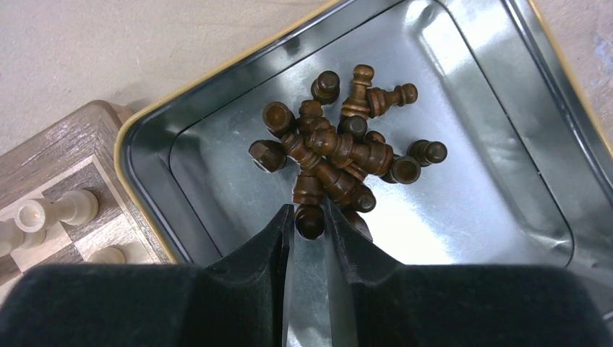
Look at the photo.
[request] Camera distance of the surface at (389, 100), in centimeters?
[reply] 16.4 centimeters
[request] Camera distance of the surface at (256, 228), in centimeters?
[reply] 18.1 centimeters
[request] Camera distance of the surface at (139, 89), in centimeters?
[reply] 18.0 centimeters
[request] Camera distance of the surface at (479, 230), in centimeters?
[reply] 18.2 centimeters
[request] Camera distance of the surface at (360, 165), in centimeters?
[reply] 15.5 centimeters
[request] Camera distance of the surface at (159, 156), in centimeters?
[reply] 16.3 centimeters
